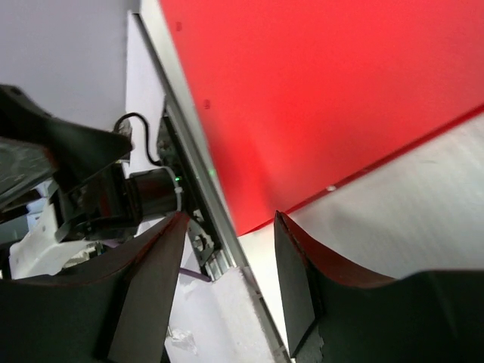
- Distance the end effector must still advance to come level with the thin red cover at (310, 90) (m)?
- 0.057 m
- Estimate how far the thin red cover at (310, 90) sits to the left or right of the gripper tips. Give it in m.
- right 0.042 m
